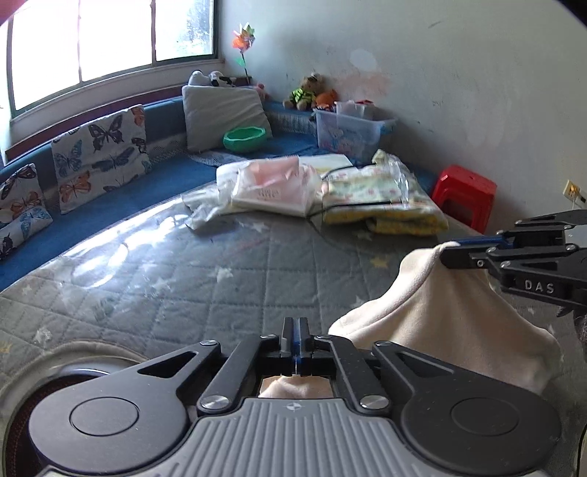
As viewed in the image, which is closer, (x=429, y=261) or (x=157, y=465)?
(x=157, y=465)

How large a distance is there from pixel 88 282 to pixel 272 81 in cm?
221.3

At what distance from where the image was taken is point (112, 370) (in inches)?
7.89

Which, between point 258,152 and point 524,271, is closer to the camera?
point 524,271

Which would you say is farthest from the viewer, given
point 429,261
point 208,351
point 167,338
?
point 167,338

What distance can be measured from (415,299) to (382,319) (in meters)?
0.030

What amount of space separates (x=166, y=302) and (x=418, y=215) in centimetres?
34.1

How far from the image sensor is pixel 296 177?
14.64 inches

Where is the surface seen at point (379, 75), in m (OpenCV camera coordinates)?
(0.513, -1.112, 1.340)

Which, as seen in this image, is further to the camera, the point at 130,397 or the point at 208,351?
the point at 208,351

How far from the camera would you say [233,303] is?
0.273m

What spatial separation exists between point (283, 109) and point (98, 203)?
136.8 cm

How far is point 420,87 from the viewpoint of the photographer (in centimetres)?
121.1

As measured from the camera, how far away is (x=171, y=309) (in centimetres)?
26.2

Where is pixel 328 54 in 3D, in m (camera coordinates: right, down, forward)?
(0.228, -1.394, 1.477)

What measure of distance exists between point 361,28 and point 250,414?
6.304 ft

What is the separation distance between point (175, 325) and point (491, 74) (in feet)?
5.370

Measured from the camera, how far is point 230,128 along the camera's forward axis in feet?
5.343

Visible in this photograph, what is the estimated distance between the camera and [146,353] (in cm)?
21.9

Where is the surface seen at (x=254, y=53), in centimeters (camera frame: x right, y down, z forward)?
(-36.2, -179.6, 188.0)

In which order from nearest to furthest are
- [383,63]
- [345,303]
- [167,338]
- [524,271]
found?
[524,271], [167,338], [345,303], [383,63]

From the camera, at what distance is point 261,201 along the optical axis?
39.8cm

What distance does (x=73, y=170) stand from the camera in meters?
1.092
